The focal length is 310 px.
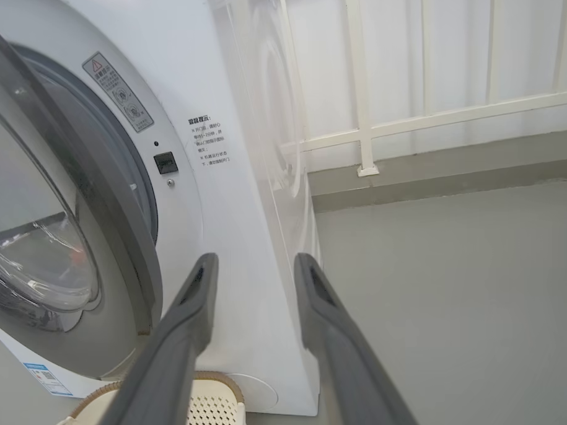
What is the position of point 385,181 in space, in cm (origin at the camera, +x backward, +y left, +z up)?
(-106.2, -33.4, 10.5)

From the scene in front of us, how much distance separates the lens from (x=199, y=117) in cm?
26.3

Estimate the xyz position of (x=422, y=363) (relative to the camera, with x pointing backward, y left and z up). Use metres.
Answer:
(-0.548, -0.236, -0.262)

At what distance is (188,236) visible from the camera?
348mm

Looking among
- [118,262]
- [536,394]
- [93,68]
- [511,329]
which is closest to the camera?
[118,262]

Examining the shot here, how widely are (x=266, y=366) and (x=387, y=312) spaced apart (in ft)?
1.111

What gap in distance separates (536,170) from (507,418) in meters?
0.824

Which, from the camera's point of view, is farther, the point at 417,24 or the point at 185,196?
the point at 417,24

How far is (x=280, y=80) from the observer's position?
467 mm

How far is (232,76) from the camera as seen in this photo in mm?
255

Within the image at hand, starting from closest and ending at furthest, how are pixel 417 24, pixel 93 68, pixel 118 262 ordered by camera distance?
pixel 118 262 → pixel 93 68 → pixel 417 24

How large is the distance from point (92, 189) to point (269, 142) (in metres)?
0.210

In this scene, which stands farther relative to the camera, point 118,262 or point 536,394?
point 536,394

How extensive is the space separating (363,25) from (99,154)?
104.7cm

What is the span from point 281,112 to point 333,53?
686 mm

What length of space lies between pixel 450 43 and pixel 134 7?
3.503 ft

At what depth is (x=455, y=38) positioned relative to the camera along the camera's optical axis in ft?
3.252

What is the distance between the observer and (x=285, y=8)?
937 mm

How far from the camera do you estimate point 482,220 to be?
0.884 metres

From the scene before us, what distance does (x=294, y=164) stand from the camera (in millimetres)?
509

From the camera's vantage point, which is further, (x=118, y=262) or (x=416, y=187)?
(x=416, y=187)

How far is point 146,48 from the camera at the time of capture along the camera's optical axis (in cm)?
23.9

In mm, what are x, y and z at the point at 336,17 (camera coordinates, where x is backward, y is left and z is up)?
(-957, -163, 610)
